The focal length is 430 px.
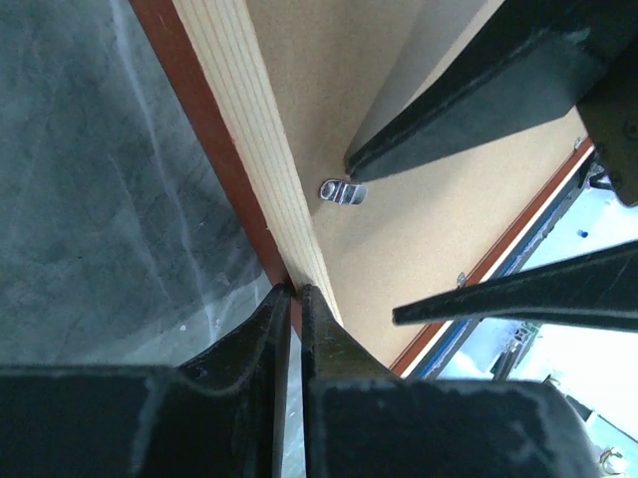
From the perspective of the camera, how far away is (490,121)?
12.4 cm

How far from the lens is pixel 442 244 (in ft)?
0.829

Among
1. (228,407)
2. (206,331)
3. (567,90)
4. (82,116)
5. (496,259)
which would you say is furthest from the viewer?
(496,259)

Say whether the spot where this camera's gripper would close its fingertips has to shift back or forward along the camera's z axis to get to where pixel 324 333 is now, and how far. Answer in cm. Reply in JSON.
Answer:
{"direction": "back", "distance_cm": 5.2}

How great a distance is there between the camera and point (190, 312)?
139 mm

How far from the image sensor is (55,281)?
0.100 m

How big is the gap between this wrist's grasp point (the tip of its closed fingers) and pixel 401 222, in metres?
0.073

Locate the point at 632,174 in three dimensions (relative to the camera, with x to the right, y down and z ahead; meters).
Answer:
(0.093, -0.019, 0.127)

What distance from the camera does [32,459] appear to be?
2.9 cm

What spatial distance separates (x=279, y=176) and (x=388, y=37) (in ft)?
0.195

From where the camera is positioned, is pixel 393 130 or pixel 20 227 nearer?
pixel 20 227

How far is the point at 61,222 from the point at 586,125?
0.505ft

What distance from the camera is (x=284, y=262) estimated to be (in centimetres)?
12.9

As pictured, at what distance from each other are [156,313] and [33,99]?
6.9cm

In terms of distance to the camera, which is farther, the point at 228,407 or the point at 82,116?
the point at 82,116

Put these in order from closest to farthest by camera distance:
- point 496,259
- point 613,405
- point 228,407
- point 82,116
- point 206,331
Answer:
point 228,407 < point 82,116 < point 206,331 < point 496,259 < point 613,405

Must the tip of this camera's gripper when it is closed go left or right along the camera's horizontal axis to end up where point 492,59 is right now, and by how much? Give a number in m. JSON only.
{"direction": "right", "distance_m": 0.049}

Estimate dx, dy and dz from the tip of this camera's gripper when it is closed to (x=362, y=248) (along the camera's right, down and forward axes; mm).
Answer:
(26, -14, 36)

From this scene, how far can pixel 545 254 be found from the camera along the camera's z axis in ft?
1.993

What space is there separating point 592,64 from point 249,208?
0.095 meters

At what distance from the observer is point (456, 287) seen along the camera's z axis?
31.9cm

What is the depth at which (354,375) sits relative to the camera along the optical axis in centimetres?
7.3

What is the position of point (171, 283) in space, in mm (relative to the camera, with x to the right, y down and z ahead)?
(-44, 13, 127)

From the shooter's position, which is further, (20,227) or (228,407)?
(20,227)

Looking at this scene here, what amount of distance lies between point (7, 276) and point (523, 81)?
0.421ft

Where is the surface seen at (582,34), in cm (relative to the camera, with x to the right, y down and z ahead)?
(5.8, -4.5, 9.5)

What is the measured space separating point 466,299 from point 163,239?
0.082 metres
